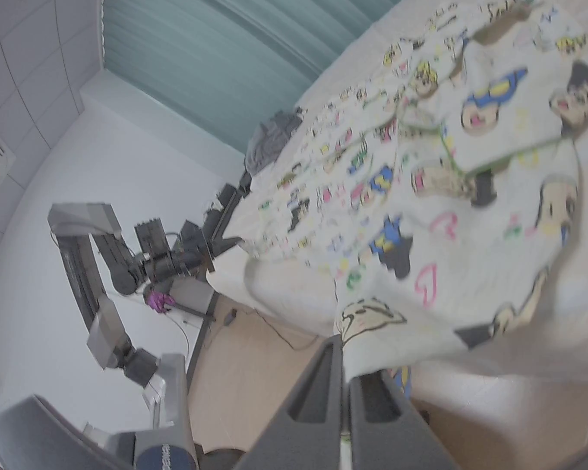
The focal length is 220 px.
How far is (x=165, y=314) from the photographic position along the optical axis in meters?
2.515

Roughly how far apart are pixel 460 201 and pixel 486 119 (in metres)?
0.064

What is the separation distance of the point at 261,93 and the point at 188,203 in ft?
5.463

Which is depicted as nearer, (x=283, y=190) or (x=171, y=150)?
(x=283, y=190)

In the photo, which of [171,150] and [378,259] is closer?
[378,259]

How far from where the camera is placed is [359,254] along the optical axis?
0.561 feet

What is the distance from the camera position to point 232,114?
2318 millimetres

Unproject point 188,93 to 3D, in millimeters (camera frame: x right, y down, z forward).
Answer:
(-1271, -1564, 2197)

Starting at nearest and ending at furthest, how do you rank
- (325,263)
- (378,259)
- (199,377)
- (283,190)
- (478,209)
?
(478,209) < (378,259) < (325,263) < (283,190) < (199,377)

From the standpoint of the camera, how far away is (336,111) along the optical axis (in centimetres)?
45.4

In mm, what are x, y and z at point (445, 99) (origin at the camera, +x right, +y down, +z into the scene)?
(141, -131, 160)

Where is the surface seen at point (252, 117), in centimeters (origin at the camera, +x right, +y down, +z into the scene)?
(-49.2, -126.2, 227.5)

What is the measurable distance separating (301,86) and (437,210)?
2049 millimetres

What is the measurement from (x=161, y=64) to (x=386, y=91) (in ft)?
9.109

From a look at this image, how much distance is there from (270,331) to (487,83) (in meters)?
1.352

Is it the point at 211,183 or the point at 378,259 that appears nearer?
the point at 378,259

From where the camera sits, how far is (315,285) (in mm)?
252

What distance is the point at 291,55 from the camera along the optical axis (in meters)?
1.483

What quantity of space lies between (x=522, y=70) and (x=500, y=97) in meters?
0.028

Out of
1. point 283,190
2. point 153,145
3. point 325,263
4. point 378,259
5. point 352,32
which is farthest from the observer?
point 153,145

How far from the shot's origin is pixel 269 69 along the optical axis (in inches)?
65.49

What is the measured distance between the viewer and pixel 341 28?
115.7 centimetres

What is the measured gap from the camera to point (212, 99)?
2.190 metres
